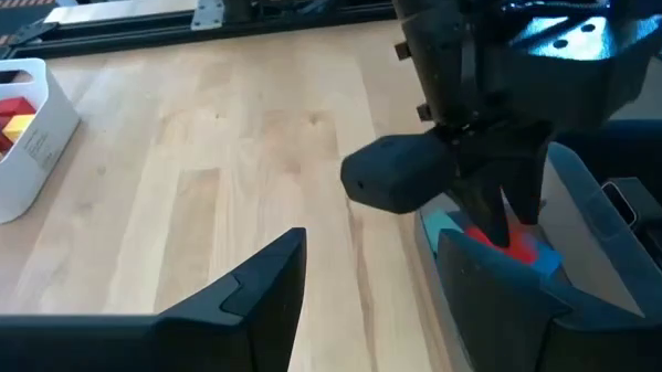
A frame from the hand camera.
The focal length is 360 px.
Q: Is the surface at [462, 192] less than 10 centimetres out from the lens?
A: no
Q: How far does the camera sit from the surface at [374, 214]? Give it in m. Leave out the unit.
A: 0.366
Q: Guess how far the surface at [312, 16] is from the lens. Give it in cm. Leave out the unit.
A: 58.5
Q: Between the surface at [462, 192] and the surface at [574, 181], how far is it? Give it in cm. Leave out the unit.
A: 19.3
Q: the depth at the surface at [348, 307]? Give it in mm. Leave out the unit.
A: 311
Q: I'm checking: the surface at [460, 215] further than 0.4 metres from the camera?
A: no
